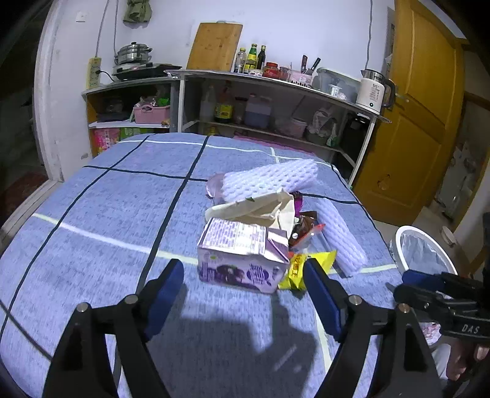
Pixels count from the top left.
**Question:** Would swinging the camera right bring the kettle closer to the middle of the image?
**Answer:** Yes.

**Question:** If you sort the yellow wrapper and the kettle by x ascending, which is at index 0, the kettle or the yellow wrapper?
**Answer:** The yellow wrapper.

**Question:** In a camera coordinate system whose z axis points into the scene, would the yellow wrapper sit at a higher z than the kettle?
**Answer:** No.

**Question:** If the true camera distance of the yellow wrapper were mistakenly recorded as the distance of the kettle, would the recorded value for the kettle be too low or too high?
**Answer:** Too low.

